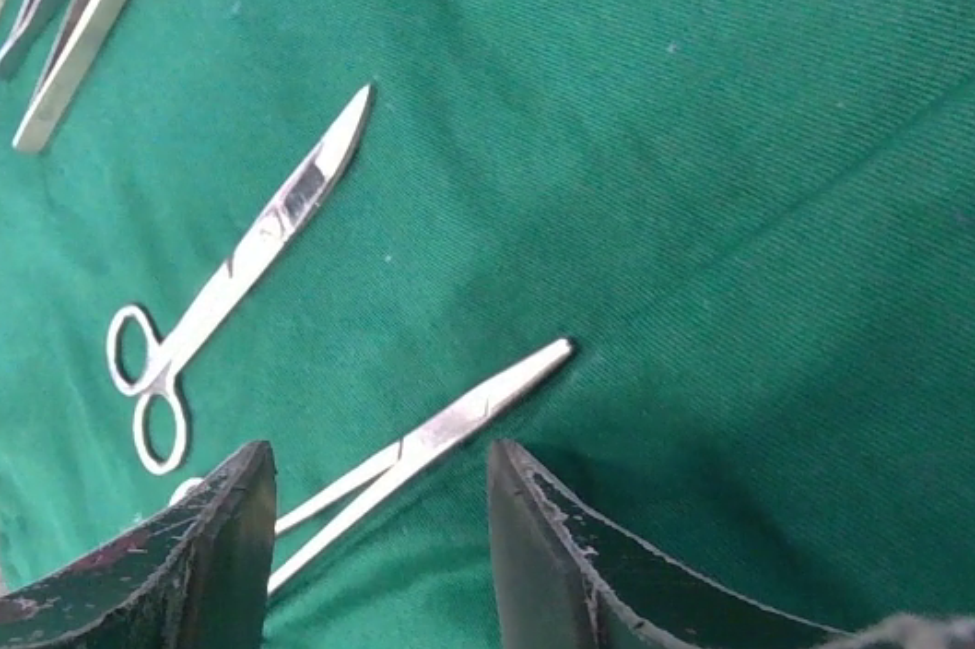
### For alignment with the scissors near (x=281, y=222), is a left correction of the hand required?
A. Yes B. No
A

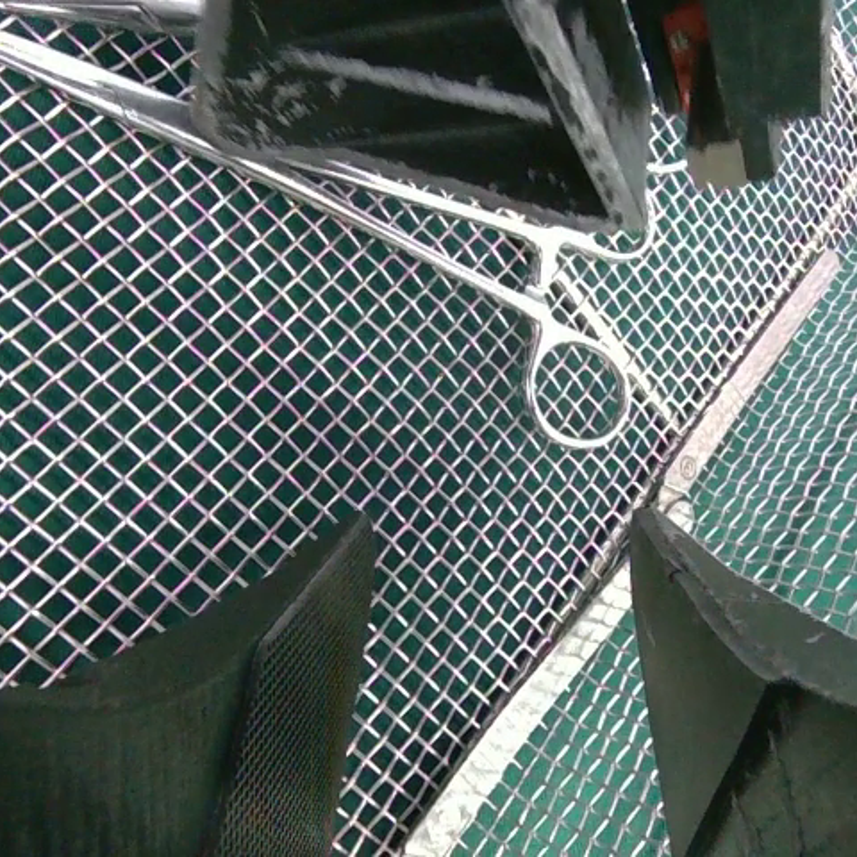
### For alignment with the scissors near (x=97, y=88), is a left correction of the hand required?
A. Yes B. No
A

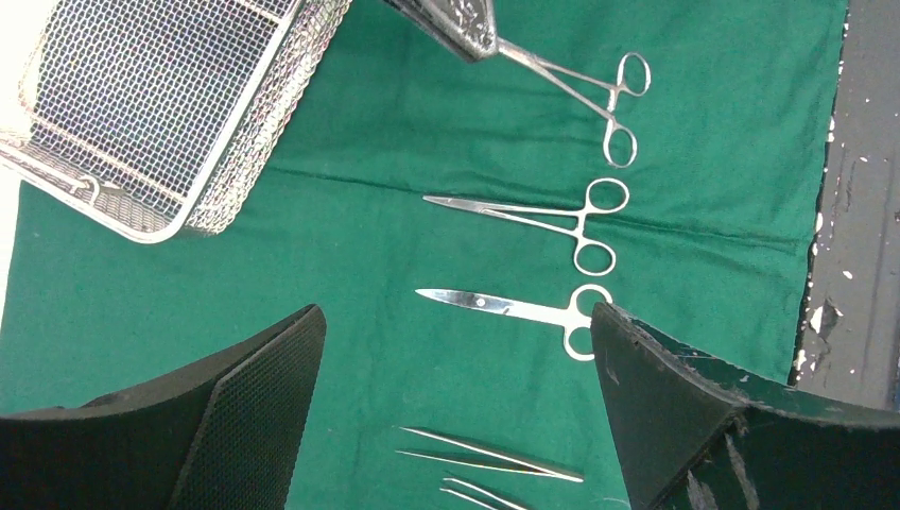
### For alignment with the scissors near (x=495, y=209), is a left correction of the hand required?
A. Yes B. No
B

